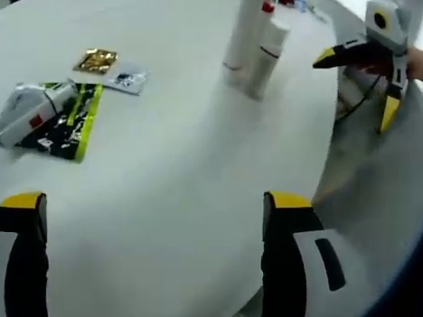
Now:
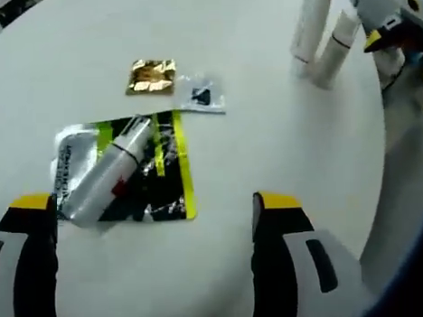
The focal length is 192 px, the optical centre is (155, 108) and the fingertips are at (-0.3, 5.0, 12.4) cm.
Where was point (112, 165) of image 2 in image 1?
[37, 106]
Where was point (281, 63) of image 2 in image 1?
[214, 71]
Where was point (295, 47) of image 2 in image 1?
[225, 55]
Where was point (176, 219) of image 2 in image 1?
[69, 158]
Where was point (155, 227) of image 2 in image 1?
[52, 160]
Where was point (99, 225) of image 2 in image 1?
[16, 148]
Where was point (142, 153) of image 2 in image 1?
[62, 106]
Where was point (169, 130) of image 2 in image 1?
[88, 96]
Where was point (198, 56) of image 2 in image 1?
[146, 55]
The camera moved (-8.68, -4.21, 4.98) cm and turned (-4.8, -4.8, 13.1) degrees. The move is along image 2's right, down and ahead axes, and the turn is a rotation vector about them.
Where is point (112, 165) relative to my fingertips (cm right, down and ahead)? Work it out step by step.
In image 1: (37, 106)
Lens distortion: too large to triangulate
Depth ≈ 16.1 cm
Right of the camera ≈ -3.7 cm
Down from the camera ≈ 5.1 cm
Offset = (right, down, depth) - fingertips = (-3.7, 5.1, 16.1) - (-0.3, 5.0, 12.4) = (-3.4, 0.1, 3.7) cm
Between the fingers? no
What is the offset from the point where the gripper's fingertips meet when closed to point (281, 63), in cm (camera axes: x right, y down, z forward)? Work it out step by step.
In image 1: (214, 71)
Lens distortion: too large to triangulate
Depth ≈ 24.0 cm
Right of the camera ≈ 19.2 cm
Down from the camera ≈ -6.7 cm
Offset = (right, down, depth) - fingertips = (19.2, -6.7, 24.0) - (-0.3, 5.0, 12.4) = (19.5, -11.7, 11.6) cm
Between the fingers? no
